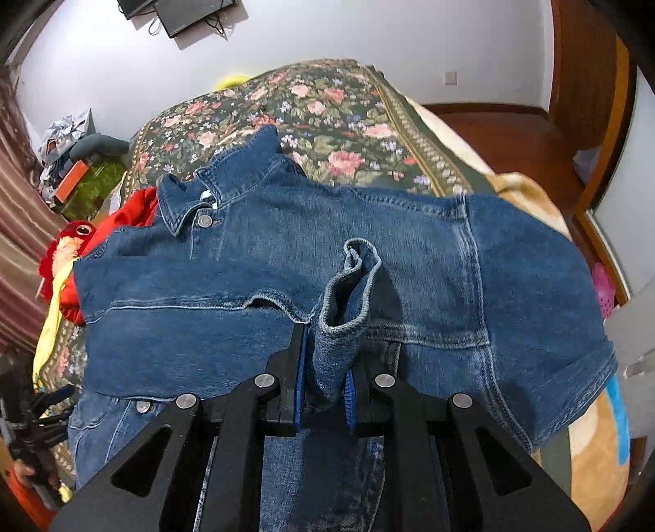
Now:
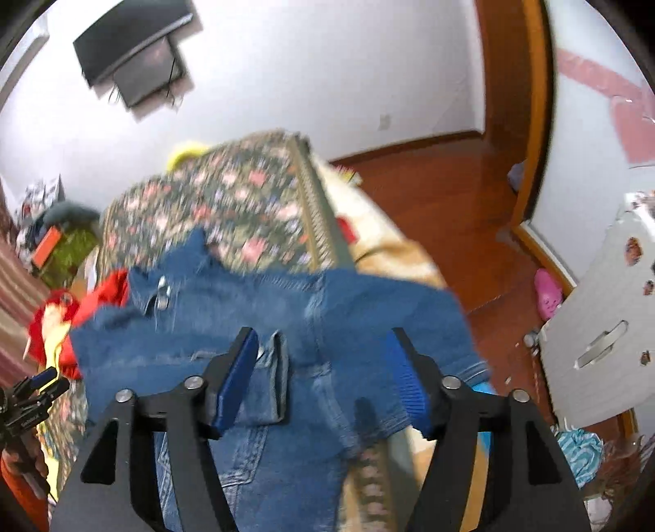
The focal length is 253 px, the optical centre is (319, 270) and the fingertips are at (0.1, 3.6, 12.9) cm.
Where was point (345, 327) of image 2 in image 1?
[505, 276]
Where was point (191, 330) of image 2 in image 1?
[250, 257]
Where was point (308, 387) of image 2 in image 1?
[461, 363]
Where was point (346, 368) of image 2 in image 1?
[509, 337]
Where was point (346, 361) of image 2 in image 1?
[508, 328]
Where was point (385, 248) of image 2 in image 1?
[521, 188]
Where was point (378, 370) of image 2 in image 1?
[545, 343]
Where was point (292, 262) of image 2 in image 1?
[406, 181]
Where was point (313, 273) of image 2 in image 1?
[443, 198]
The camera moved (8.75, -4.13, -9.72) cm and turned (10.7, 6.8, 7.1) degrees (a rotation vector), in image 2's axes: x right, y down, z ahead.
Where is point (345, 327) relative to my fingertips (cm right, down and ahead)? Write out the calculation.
Match in image 1: (505, 276)
Lens distortion: too large to triangulate
Depth by eye ≈ 24.8 cm
Right of the camera = (x - centre x) × depth / focal length = (345 - 319) × 24.8 / 253 = 2.5 cm
Down from the camera = (y - centre y) × depth / focal length = (327 - 270) × 24.8 / 253 = 5.6 cm
From the fingertips = (right, down, depth) - fingertips = (2.5, 5.6, 24.8) - (0.1, 3.6, 12.9) = (2.4, 2.0, 11.9) cm
Between the fingers? no
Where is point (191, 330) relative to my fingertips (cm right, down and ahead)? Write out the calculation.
Match in image 1: (250, 257)
Lens distortion: too large to triangulate
Depth by eye ≈ 29.5 cm
Right of the camera ≈ -16.8 cm
Down from the camera ≈ 7.8 cm
From the fingertips = (right, down, depth) - fingertips = (-16.8, 7.8, 29.5) - (0.1, 3.6, 12.9) = (-16.9, 4.2, 16.6) cm
Between the fingers? no
